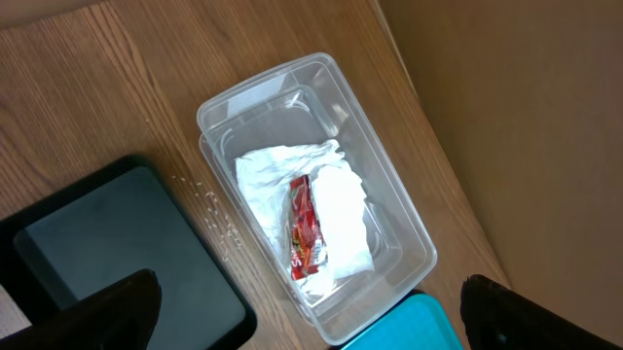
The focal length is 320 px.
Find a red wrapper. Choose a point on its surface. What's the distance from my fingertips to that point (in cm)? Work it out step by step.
Where the fingertips would meet: pixel (310, 287), depth ~ 9.5 cm
Red wrapper: pixel (308, 247), depth ~ 41.2 cm
Ahead = object depth - fingertip depth = 41.2 - 9.5 = 31.7 cm
Right of the fingertips ~ -0.6 cm
Down from the fingertips ~ 5.9 cm
Distance = sqrt(ahead**2 + right**2 + down**2) = sqrt(31.7**2 + (-0.6)**2 + 5.9**2) = 32.2 cm
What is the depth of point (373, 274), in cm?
48.9
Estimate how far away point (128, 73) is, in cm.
41.1
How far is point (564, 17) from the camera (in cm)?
33.9
